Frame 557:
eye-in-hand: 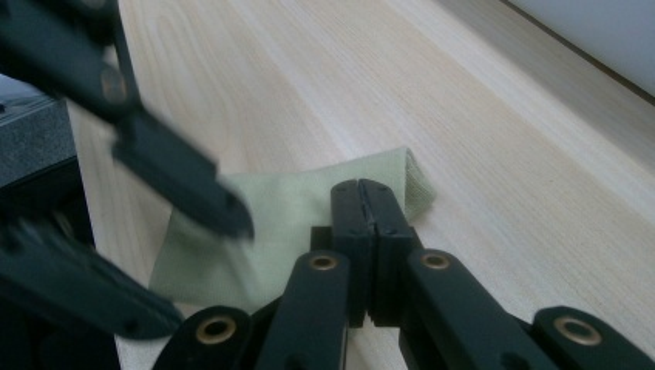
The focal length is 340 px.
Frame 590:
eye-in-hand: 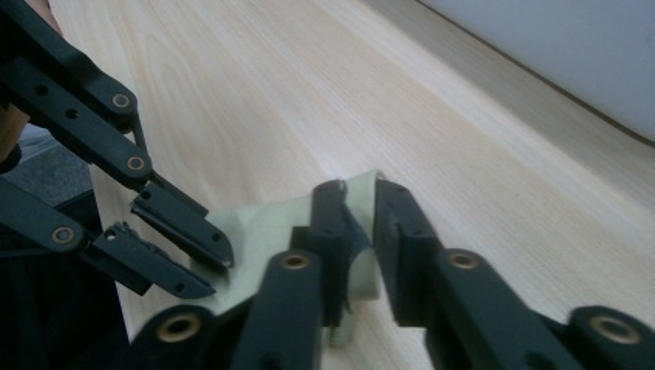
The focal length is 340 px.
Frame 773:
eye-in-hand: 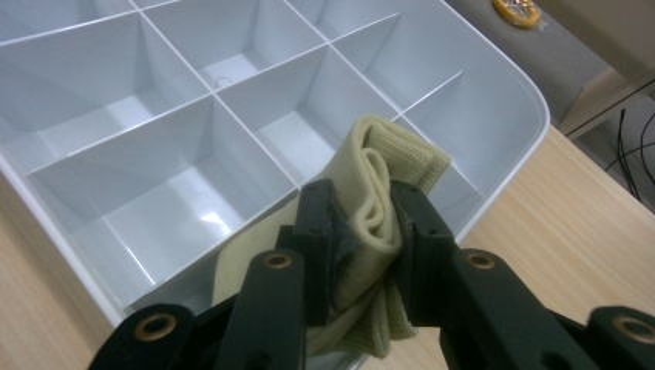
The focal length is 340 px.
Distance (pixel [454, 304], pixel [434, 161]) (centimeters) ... 4.5
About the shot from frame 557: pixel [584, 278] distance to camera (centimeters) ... 11.9
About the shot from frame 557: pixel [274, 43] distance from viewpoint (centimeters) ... 19.6
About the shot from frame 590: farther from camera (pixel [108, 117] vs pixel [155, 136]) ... pixel [155, 136]
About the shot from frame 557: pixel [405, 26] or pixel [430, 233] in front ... pixel [430, 233]
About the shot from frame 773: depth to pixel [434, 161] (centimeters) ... 9.7
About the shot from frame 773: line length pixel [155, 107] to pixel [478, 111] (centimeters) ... 21.4
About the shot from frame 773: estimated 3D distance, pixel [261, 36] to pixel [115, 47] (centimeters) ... 9.6
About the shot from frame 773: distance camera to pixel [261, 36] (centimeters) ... 23.8
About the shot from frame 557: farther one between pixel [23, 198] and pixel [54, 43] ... pixel [23, 198]
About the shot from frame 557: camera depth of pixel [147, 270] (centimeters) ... 13.4
